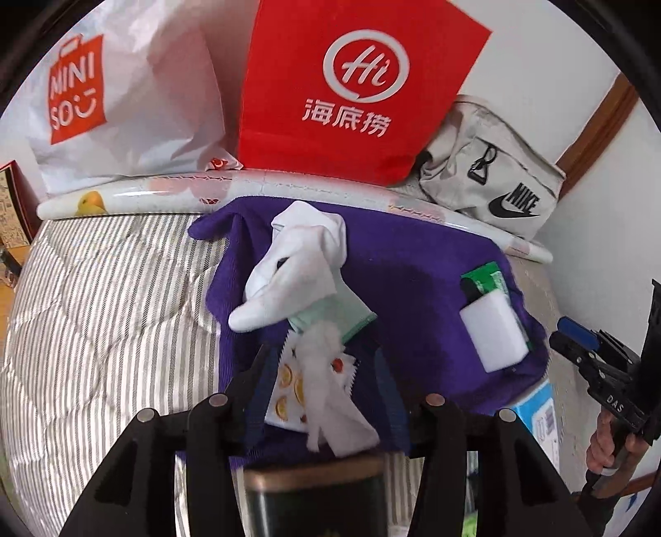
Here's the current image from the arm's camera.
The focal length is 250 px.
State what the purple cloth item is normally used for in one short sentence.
It is normally used for drying things.
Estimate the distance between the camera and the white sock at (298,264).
about 154 mm
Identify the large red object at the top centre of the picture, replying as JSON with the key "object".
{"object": "paper bag"}
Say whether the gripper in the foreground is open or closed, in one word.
Open
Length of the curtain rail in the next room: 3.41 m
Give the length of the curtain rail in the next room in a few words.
3.41 m
